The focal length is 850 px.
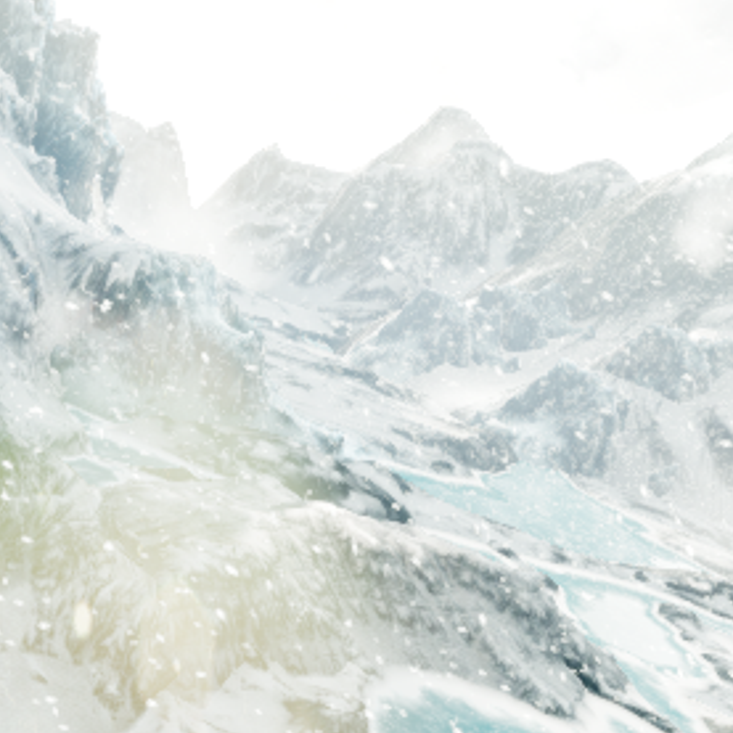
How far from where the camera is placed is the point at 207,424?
26.9m

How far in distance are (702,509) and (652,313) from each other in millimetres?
22899

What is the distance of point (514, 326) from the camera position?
234 feet

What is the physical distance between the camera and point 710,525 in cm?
4930

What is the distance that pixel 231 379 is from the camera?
29456 millimetres

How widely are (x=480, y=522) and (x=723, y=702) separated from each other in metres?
9.12

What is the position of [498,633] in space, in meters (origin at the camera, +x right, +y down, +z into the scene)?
(2.48, 5.41, 19.14)

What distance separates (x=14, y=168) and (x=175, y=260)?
8833 millimetres

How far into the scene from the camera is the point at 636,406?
58946 millimetres

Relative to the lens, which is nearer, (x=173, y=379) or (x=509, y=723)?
(x=509, y=723)

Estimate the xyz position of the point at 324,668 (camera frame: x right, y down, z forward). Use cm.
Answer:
(-88, 506, 1516)

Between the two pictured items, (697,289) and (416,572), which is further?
(697,289)

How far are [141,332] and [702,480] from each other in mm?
39015

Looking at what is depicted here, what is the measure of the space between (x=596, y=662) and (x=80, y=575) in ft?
41.1

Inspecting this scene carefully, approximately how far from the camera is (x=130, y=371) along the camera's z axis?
27108 millimetres

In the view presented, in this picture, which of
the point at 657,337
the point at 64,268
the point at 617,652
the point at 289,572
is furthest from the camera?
the point at 657,337

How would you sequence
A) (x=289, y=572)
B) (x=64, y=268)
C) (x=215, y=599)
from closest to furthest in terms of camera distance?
(x=215, y=599)
(x=289, y=572)
(x=64, y=268)

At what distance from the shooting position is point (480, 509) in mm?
34806

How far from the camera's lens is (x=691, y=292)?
73668 mm

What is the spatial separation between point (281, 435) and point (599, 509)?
21.3m

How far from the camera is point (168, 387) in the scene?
92.2 feet

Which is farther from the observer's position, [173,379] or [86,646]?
[173,379]

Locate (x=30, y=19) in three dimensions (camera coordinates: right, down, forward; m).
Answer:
(-17.07, -17.72, 39.23)
